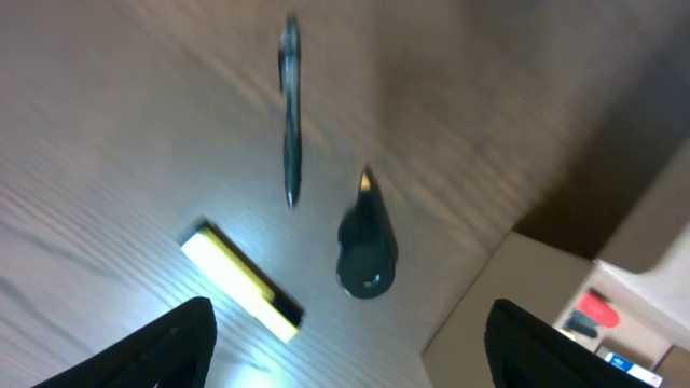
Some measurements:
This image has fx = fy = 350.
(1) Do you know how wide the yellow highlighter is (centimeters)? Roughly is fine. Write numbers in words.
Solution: three centimetres
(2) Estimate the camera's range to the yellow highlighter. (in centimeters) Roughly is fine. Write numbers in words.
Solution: twenty-seven centimetres
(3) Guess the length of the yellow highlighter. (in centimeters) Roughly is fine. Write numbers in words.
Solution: eleven centimetres
